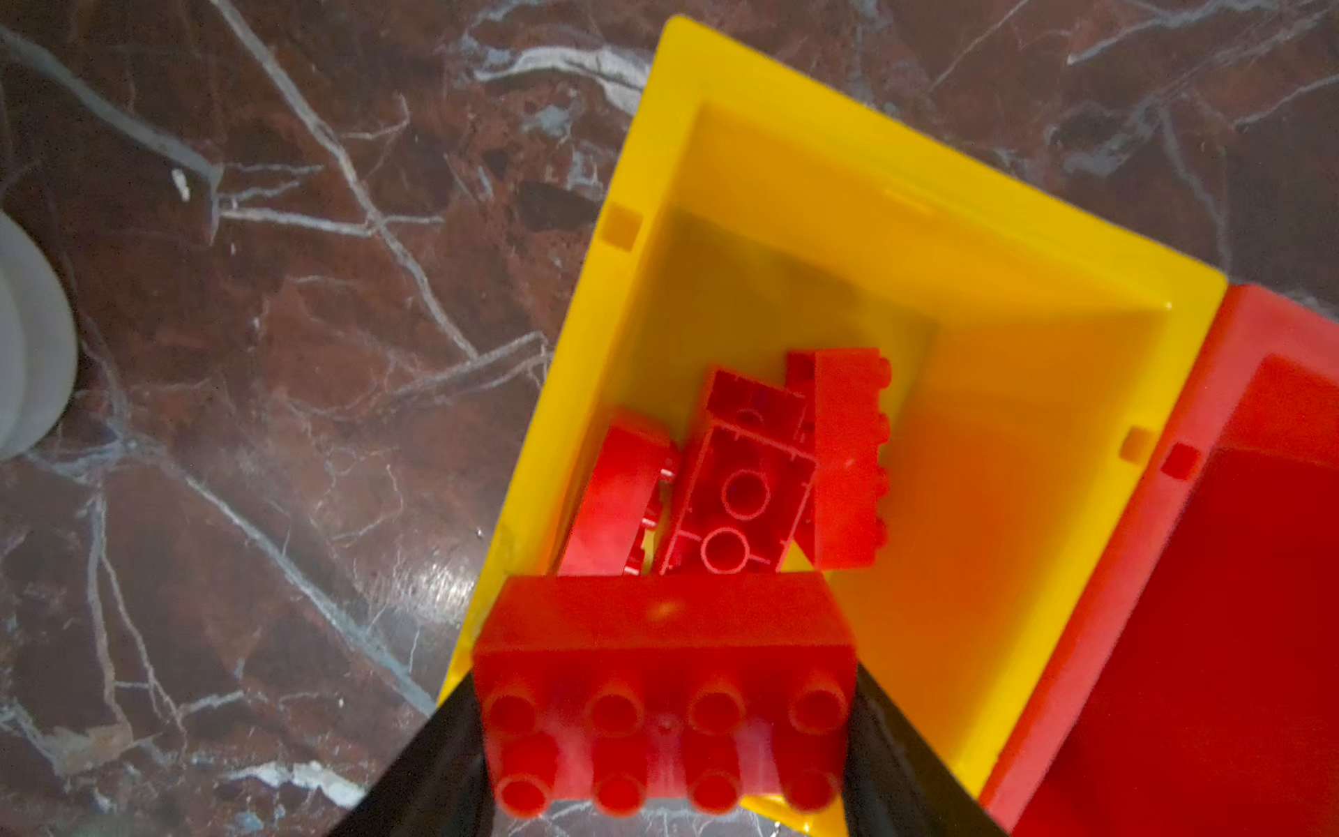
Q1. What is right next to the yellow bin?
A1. A red bin

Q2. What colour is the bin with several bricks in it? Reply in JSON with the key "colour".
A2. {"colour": "yellow"}

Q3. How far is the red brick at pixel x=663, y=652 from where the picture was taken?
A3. It's roughly 72 millimetres from the lens.

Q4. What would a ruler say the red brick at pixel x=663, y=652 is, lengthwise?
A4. Probably 58 millimetres.

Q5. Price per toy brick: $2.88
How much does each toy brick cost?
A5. $2.88 each

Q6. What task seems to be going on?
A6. A gripper seems to be moving toy bricks into or out of a bin.

